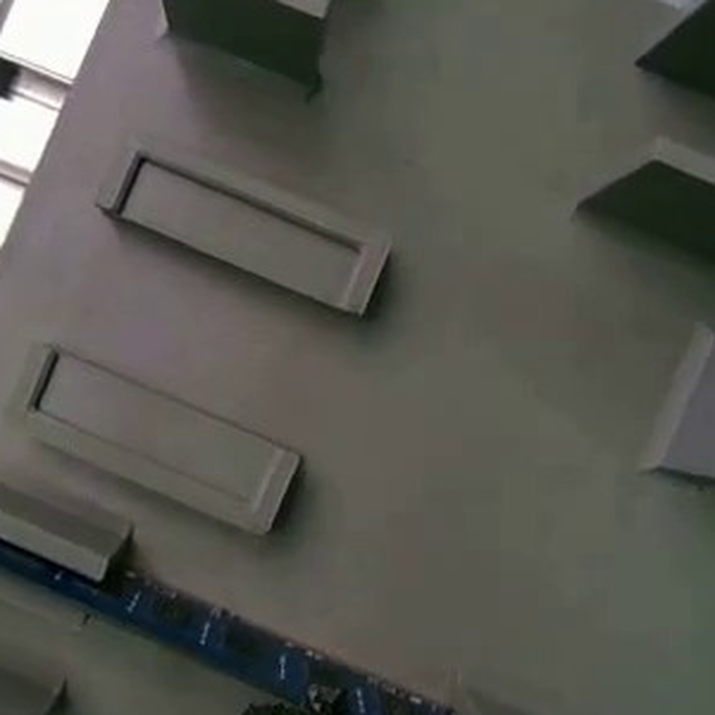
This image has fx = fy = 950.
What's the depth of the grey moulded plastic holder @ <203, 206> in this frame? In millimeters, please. I'd estimate 190 millimeters.
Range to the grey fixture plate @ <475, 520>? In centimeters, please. Roughly 19.7 centimeters.
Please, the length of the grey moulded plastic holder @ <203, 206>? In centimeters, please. Approximately 5.6 centimeters.
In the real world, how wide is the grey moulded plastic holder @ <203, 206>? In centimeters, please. Somewhere near 1.7 centimeters.
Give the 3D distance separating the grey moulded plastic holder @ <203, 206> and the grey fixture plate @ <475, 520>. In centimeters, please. The distance is about 8.6 centimeters.
